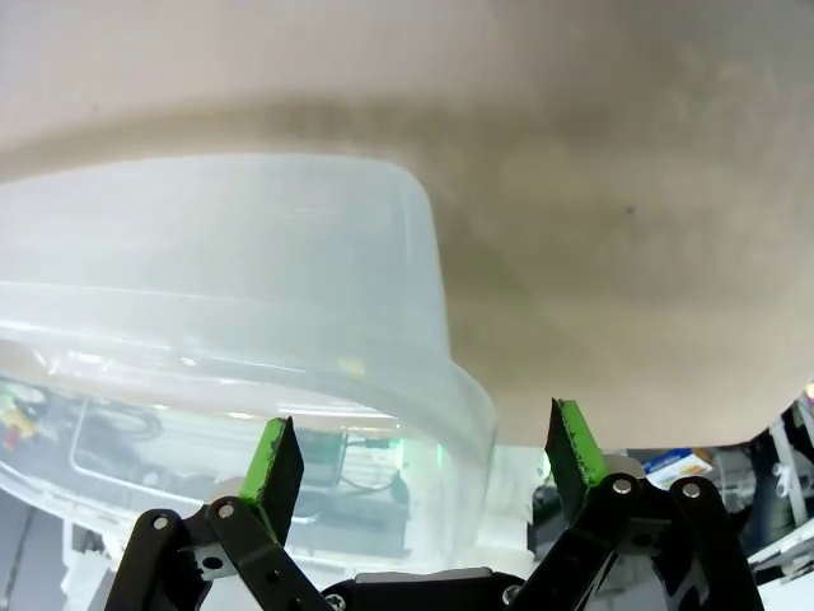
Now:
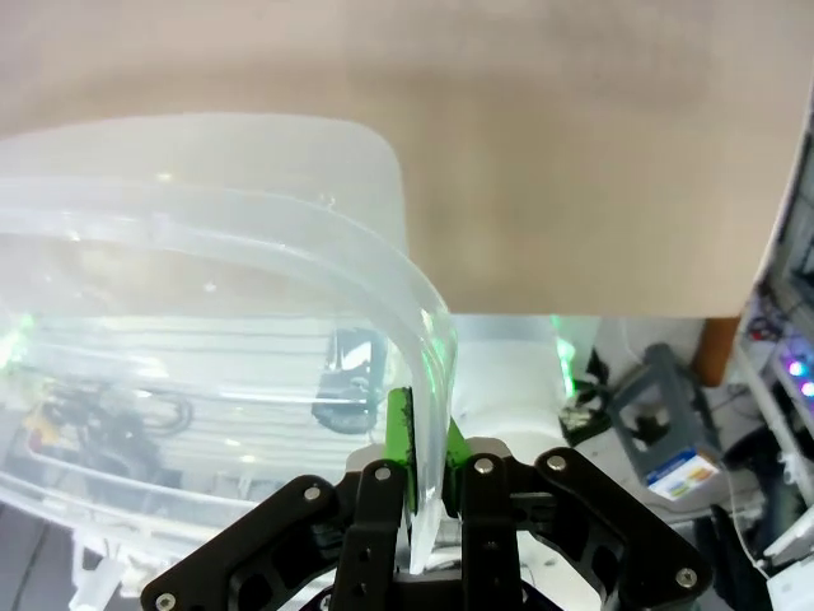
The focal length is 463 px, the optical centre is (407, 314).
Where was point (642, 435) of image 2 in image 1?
hidden
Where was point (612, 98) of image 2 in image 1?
[653, 231]
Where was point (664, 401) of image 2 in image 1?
hidden
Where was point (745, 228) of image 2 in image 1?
[789, 369]
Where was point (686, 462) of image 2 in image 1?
[680, 459]
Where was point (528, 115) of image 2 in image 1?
[511, 251]
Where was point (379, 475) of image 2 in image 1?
on the gripper
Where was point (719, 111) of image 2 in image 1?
[804, 248]
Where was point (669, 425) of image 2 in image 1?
hidden
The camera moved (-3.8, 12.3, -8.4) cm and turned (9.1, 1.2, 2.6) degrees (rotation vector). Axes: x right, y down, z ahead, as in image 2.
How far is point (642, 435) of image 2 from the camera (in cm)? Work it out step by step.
Same point in image 1: hidden, so can't triangulate
Depth ~ 144.8 cm
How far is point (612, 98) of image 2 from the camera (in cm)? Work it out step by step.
Same point in image 1: (653, 231)
Lens distortion: too large to triangulate
Depth ~ 24.4 cm
